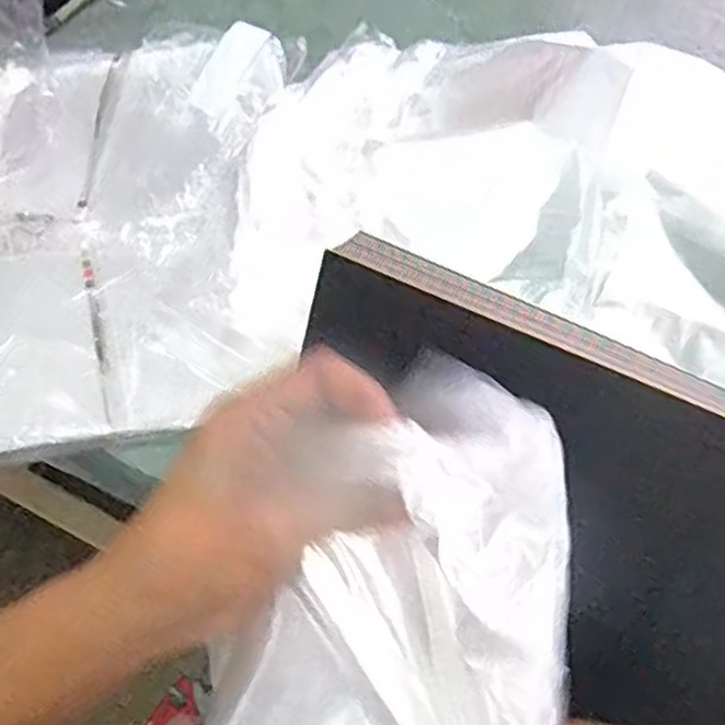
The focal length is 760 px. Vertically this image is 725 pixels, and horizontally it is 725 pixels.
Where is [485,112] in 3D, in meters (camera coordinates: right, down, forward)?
(0.082, -0.164, 0.517)

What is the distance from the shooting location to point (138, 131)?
1.862 ft

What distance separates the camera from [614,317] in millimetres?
427

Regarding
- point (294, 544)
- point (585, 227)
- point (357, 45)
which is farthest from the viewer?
point (357, 45)

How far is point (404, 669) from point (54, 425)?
0.28 m

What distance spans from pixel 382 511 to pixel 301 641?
0.06m

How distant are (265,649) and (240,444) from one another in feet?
0.25

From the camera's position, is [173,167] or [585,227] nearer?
[585,227]

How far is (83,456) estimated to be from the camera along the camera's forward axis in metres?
0.46

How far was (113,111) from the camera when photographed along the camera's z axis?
0.58m

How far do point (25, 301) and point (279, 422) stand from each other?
30.0cm

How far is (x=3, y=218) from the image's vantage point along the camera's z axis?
21.03 inches

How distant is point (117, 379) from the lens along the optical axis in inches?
18.28

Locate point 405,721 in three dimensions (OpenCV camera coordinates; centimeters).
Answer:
(1.5, 12.5, 25.6)

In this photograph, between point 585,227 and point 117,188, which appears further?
point 117,188

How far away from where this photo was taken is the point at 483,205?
0.46 meters

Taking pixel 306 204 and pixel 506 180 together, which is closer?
pixel 506 180

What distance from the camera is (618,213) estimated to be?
16.27 inches

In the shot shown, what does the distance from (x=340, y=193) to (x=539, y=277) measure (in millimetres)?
145

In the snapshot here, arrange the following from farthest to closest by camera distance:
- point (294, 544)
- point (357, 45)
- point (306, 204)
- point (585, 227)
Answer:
point (357, 45) > point (306, 204) > point (585, 227) > point (294, 544)

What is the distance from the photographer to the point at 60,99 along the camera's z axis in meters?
0.57

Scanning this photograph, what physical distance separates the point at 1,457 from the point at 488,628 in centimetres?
34.6

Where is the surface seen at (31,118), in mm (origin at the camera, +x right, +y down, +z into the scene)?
(-234, -171, 566)
